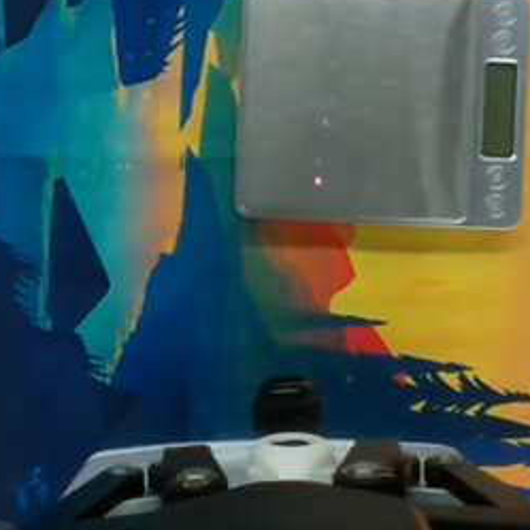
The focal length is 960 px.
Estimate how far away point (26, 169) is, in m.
0.394
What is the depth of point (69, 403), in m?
0.395
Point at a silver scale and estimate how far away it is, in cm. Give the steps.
Location: (386, 64)
Opposite edges: (239, 97), (524, 110)
Size in the image = √((524 - 239)² + (110 - 97)²) = 285 px
Real size ≈ 11.5 cm
Depth = focal length · real size / size in the image = 960 · 11.5 / 285 = 38.7 cm
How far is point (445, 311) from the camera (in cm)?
39.8
